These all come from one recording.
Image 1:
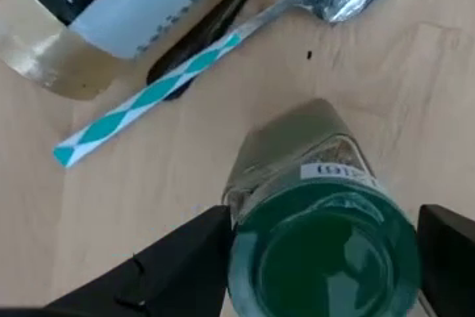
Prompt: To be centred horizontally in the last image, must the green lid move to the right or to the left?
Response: left

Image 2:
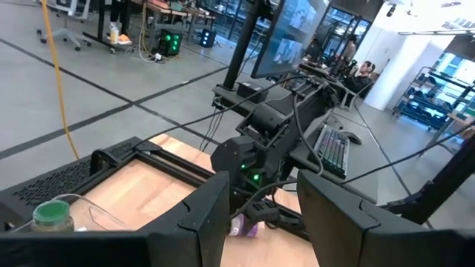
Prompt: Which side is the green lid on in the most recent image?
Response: left

